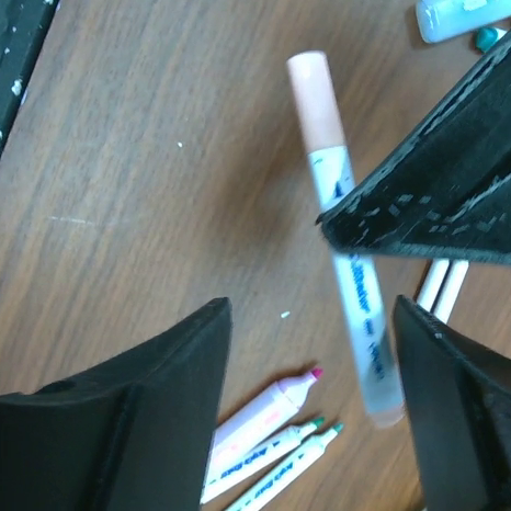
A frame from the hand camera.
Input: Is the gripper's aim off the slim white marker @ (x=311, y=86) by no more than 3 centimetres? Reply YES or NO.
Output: NO
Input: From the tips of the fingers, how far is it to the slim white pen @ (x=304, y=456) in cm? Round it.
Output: From the fingertips, the distance to the slim white pen @ (x=304, y=456) comes to 17 centimetres.
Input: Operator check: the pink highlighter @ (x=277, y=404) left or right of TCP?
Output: To grasp the pink highlighter @ (x=277, y=404), the jaws have to slide left.
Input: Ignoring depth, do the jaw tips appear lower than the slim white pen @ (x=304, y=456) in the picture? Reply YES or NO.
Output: NO.
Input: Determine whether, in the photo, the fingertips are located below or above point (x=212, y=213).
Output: The fingertips appear below point (x=212, y=213) in the photo.
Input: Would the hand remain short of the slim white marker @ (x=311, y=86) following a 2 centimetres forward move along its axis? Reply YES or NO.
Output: YES
